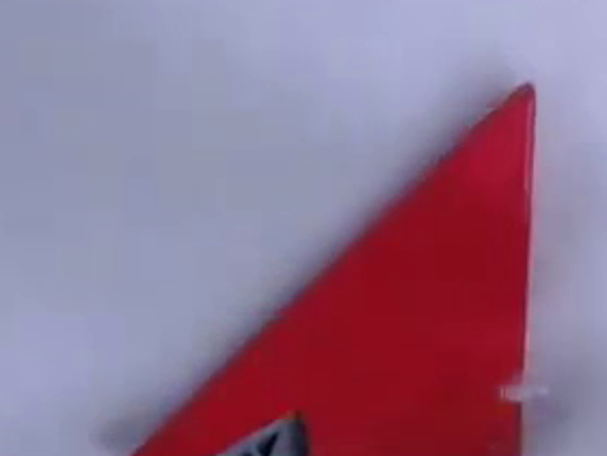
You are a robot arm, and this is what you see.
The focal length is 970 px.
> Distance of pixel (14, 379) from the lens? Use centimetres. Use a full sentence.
Pixel (14, 379) lies at roughly 17.3 cm from the camera.
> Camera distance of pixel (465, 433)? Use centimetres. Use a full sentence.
Along the camera's viewing axis, pixel (465, 433) is 16.1 cm out.
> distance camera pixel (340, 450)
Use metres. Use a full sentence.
Measured from the camera, pixel (340, 450) is 0.165 m away.
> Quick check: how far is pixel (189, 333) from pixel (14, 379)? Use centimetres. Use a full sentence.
Going straight from pixel (189, 333) to pixel (14, 379) covers 3.3 cm.
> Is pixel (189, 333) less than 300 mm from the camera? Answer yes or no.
yes
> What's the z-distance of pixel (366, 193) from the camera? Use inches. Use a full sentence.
Pixel (366, 193) has a depth from the camera of 6.0 in.
